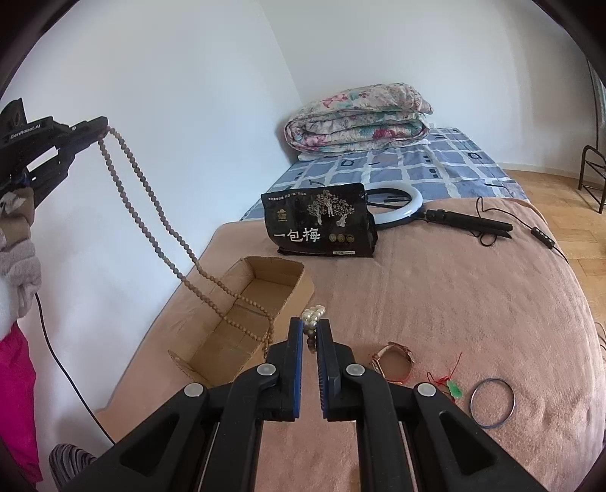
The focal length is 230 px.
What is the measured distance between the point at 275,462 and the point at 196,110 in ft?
3.131

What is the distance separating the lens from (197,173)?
0.670 meters

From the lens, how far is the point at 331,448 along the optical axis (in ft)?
0.723

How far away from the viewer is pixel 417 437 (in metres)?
0.051

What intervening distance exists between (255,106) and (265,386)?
1.175 meters

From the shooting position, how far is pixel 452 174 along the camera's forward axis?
2.101ft

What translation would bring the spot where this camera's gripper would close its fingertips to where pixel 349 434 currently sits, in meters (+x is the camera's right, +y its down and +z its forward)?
(0.053, 0.176, 0.099)

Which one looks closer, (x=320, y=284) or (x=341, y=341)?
(x=341, y=341)

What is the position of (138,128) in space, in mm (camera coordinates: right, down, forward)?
(-465, -377, 444)

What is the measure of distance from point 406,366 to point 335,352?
9.40 inches

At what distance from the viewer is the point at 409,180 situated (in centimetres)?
69.1

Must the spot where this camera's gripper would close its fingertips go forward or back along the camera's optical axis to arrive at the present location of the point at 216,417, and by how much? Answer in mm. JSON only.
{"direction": "back", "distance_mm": 66}

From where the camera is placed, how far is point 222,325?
1.429 ft

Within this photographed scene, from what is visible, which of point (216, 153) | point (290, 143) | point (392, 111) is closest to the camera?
point (216, 153)

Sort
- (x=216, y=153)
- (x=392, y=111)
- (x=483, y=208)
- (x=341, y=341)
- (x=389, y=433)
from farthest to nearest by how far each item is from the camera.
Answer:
1. (x=392, y=111)
2. (x=216, y=153)
3. (x=483, y=208)
4. (x=341, y=341)
5. (x=389, y=433)

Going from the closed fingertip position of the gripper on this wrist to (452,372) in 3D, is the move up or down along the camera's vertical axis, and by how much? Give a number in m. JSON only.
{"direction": "down", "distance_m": 0.107}

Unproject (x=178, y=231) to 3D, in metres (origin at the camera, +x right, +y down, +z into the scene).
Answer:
(-0.378, -0.094, 0.619)

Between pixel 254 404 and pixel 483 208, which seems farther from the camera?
pixel 483 208

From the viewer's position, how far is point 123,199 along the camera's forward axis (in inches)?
17.61

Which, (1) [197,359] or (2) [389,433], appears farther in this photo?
(1) [197,359]

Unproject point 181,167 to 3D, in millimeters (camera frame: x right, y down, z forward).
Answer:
(-385, -301, 610)

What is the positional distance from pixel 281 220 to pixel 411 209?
0.302m

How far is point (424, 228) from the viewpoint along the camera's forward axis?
1.535 ft

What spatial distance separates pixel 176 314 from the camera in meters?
0.510

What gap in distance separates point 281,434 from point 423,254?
39.7 centimetres

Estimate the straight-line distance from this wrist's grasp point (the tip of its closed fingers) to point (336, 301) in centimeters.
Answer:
27.8

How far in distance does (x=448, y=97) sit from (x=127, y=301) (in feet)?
6.122
